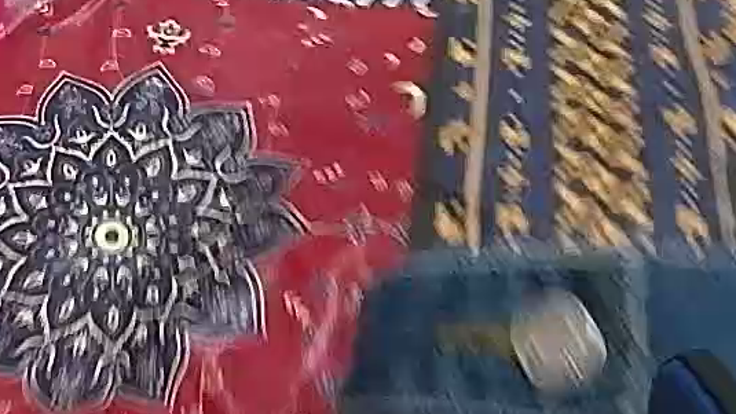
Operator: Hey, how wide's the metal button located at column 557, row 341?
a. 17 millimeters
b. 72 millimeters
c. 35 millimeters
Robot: a.
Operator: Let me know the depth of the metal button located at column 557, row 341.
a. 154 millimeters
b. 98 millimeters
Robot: a.
